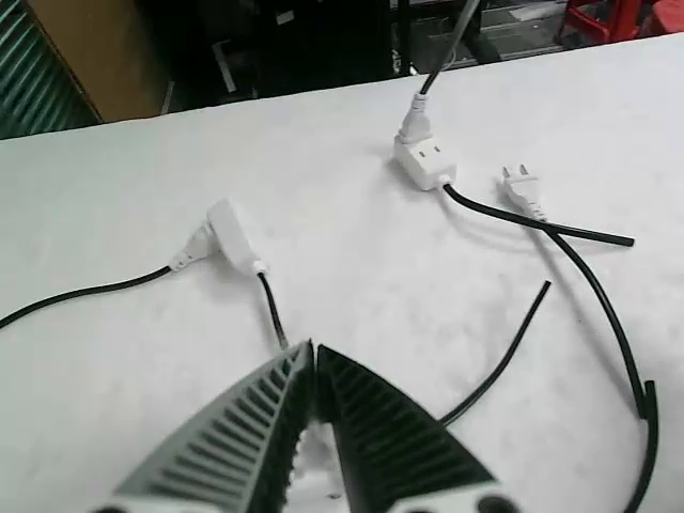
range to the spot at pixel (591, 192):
12.6 inches
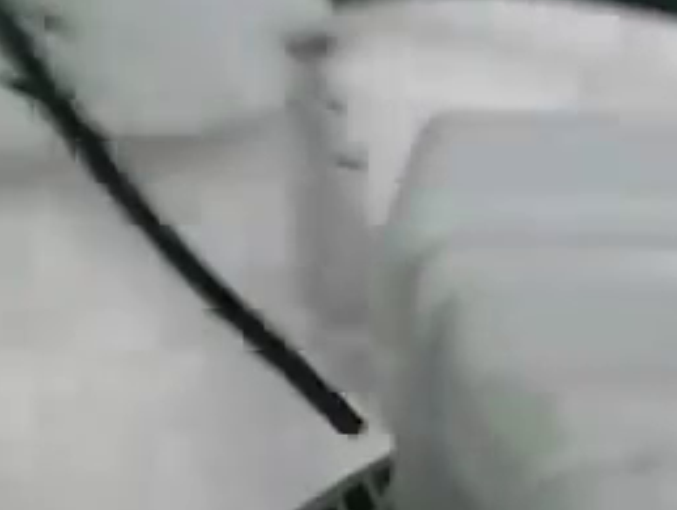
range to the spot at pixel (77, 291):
7.3 inches
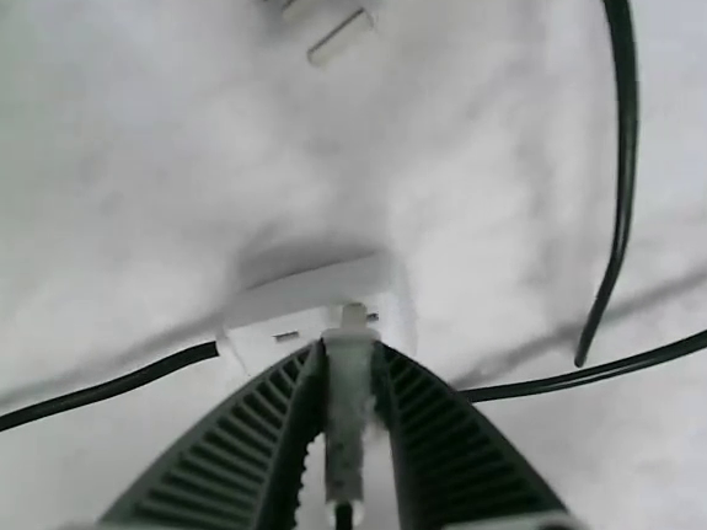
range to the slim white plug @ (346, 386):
4.6 inches
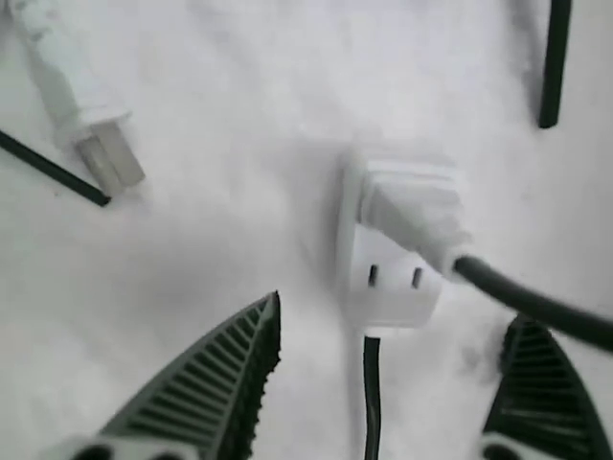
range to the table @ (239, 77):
4.5 inches
